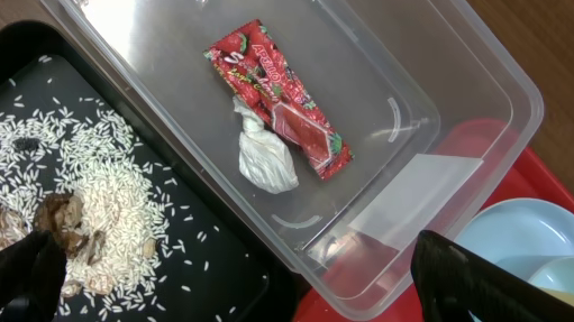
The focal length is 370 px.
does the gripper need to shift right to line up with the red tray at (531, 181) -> Yes.
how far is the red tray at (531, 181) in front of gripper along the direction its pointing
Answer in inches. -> Looks like 8 inches.
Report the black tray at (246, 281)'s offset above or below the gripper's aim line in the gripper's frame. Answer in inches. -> It's 6 inches down in the gripper's frame.
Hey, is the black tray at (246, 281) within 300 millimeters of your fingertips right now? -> Yes.
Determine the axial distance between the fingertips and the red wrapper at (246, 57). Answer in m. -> 0.20 meters.
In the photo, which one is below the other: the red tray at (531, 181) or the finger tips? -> In the photo, the finger tips are below the red tray at (531, 181).
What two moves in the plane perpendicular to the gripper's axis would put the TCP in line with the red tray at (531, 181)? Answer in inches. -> It's 10 inches right and 5 inches down.
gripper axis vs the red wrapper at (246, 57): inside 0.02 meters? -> Yes.
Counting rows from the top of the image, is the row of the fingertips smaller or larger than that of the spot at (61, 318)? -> The row number is smaller for the fingertips.
